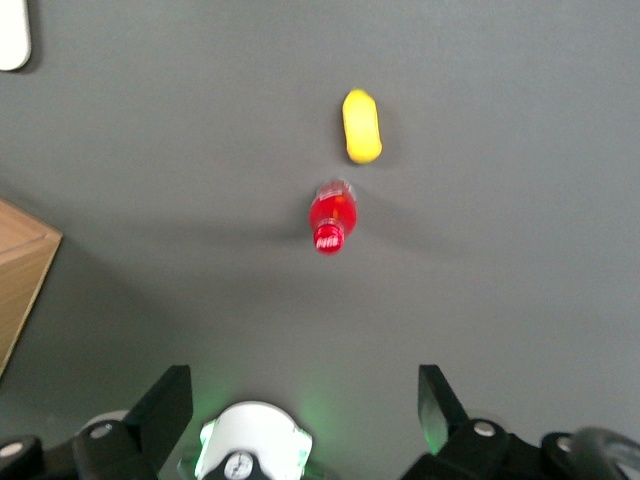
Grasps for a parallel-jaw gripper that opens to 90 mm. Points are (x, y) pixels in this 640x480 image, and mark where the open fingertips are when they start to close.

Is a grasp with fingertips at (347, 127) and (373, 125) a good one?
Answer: No

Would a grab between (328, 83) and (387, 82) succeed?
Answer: No

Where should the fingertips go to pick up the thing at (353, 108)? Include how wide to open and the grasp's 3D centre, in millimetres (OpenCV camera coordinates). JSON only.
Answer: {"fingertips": [[336, 130], [384, 122]], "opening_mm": 60, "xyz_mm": [44, -140, 472]}

